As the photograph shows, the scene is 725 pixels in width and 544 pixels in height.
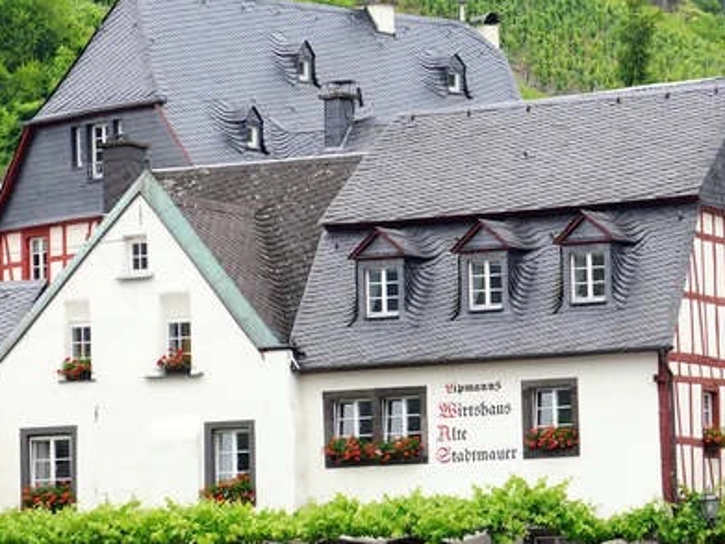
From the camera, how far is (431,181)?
54018 mm

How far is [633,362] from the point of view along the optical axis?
166 ft

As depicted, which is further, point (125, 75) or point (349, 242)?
point (125, 75)

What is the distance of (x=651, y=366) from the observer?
165 ft

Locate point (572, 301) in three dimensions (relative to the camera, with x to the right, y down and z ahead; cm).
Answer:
(312, 44, 5117)

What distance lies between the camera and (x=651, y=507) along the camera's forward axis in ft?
163

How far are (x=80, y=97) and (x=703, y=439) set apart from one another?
69.4 ft

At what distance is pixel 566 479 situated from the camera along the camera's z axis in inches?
1975

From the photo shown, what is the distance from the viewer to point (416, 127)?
55950 mm

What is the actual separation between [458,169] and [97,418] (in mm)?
6889

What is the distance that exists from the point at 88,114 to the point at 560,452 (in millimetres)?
20304

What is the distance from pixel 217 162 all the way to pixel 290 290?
505 inches

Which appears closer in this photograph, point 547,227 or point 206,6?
point 547,227

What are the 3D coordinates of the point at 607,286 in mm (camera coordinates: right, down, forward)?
(3629, 220, 50920)

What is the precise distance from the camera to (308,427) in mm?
52523

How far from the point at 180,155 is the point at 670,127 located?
49.5 ft

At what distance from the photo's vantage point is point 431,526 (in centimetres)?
4983

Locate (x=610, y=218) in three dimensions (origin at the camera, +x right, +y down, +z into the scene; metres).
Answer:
(3.75, -0.81, 51.76)

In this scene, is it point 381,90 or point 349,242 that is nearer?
point 349,242

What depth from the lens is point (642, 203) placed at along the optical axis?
2037 inches

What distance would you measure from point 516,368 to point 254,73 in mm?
18899
